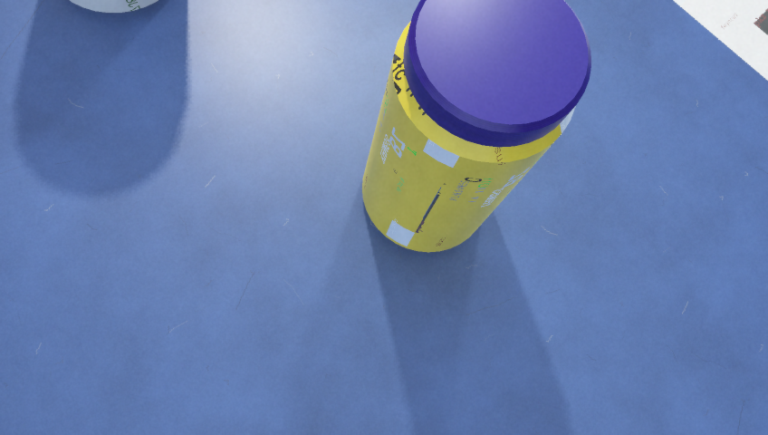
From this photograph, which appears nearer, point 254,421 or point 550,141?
point 550,141

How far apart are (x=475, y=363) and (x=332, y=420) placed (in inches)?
2.97

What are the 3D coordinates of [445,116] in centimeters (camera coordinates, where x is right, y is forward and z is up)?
(2.0, 20.9, 3.2)

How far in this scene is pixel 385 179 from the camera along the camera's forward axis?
0.28 m

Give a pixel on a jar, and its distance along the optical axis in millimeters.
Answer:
[470,113], 204 millimeters

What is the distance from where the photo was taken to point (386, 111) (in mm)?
248

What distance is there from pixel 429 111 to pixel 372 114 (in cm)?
15.1

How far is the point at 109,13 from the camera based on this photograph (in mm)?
362

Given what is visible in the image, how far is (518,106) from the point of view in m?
0.21

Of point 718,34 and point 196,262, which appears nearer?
point 196,262

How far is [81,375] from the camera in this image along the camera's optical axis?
0.30m

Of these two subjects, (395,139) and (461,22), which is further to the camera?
(395,139)

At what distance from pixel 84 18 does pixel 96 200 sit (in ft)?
0.35

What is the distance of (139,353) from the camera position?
1.014ft

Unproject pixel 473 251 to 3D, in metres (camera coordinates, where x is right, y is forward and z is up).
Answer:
(0.047, 0.345, -0.018)

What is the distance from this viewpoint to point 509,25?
21.6 centimetres

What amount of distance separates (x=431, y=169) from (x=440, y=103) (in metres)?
0.04

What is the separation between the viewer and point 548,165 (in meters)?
0.37
